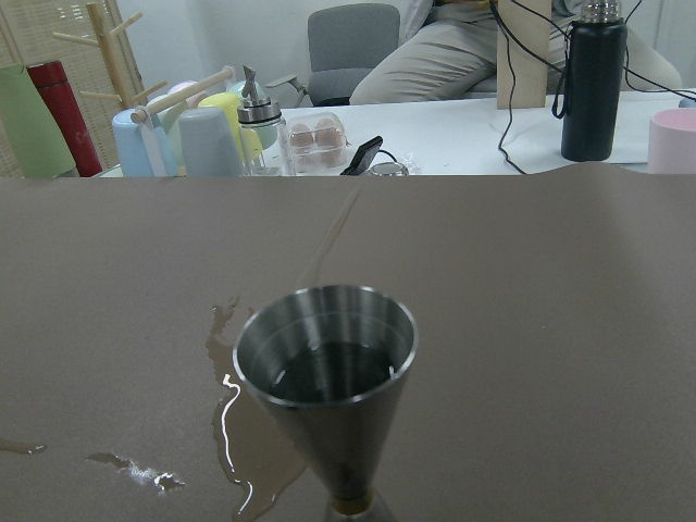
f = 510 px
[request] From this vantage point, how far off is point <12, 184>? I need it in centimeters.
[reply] 65.5 centimeters.
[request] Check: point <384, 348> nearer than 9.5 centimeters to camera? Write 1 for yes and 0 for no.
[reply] 0
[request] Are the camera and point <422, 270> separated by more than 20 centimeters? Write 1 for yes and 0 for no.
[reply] 1
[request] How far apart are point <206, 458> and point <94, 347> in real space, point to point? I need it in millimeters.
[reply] 137 millimeters.
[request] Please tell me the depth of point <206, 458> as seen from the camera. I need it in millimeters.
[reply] 246 millimeters.
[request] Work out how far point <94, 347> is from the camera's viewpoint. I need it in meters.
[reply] 0.333 meters.
